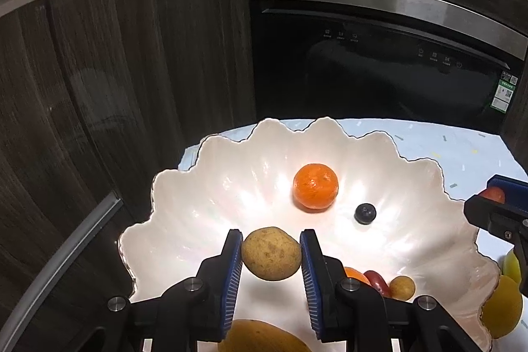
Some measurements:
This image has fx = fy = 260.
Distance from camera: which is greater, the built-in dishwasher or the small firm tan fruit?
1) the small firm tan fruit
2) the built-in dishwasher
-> 2
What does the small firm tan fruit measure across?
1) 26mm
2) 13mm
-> 1
